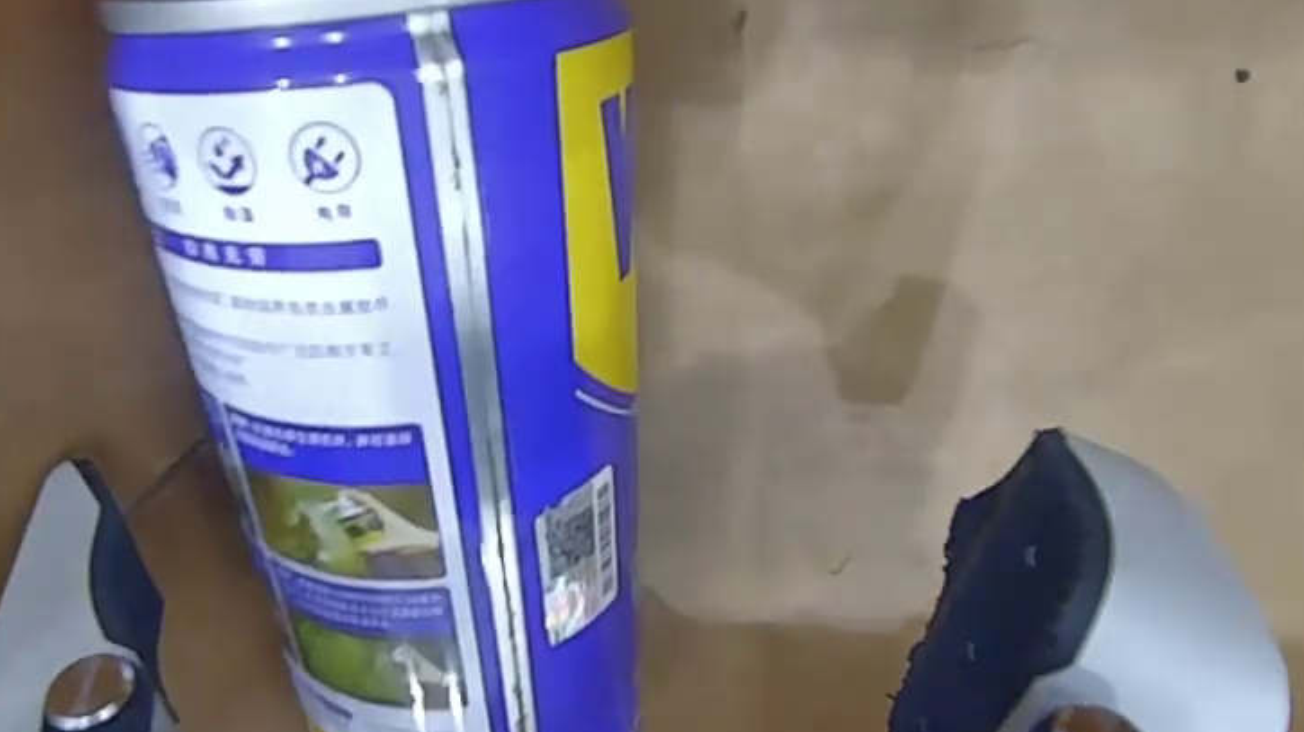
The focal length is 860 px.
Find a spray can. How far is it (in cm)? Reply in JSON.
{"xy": [371, 78], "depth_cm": 7.7}
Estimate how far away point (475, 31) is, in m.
0.079
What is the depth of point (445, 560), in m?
0.107
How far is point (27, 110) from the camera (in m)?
0.107
